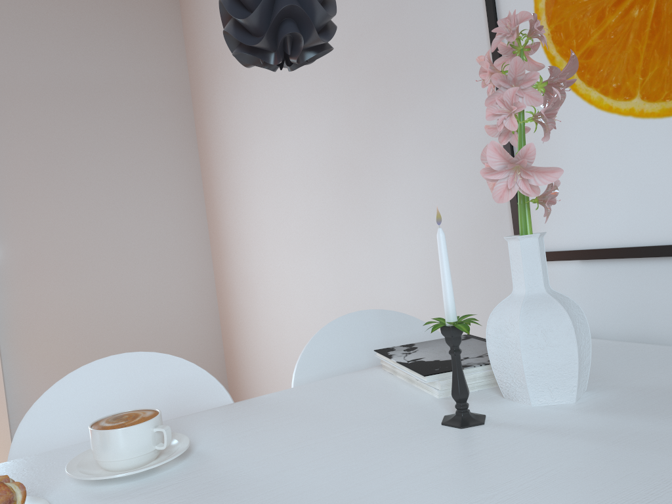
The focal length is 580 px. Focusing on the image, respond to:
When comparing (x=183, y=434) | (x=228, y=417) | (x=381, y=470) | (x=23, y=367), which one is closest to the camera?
(x=381, y=470)

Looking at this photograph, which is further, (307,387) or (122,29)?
(122,29)

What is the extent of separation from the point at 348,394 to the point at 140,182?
8.15 ft

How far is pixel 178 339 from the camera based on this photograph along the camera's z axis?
3.24m

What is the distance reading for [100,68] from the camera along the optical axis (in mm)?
3116

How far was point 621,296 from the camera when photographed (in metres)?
1.16

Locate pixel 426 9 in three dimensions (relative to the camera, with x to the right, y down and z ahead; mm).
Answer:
(288, -632, 1557)

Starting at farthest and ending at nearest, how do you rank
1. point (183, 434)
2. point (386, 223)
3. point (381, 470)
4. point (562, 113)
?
point (386, 223), point (562, 113), point (183, 434), point (381, 470)

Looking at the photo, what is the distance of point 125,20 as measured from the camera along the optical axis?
10.5ft

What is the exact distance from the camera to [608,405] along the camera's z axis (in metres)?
0.78

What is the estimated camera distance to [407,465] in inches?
26.3

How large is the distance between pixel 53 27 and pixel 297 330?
2.04 metres

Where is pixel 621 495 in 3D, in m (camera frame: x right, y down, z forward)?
(0.28, 0.23, 0.54)

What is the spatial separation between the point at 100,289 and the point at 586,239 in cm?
253

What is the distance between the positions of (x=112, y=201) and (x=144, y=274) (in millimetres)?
429

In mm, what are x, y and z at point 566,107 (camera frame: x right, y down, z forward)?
(515, -287, 1207)

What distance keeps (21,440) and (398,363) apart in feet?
2.31

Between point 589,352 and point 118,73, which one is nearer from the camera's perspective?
point 589,352

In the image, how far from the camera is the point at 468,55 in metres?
1.44

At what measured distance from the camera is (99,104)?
310 cm

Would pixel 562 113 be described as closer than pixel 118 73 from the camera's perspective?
Yes

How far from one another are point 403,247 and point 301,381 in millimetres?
685

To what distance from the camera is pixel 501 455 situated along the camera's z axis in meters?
0.66
